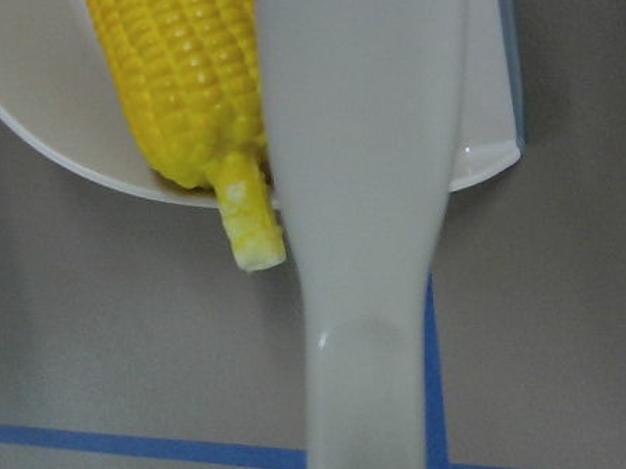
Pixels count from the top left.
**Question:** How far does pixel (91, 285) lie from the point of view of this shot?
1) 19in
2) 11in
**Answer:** 2

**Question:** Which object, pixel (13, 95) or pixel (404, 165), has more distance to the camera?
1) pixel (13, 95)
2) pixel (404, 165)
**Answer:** 1

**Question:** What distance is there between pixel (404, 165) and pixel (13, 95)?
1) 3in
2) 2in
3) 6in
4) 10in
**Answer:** 3

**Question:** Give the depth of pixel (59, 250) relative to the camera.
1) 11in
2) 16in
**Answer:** 1

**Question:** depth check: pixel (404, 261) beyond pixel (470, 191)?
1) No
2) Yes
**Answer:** 1

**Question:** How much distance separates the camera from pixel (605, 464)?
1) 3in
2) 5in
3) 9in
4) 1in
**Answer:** 3

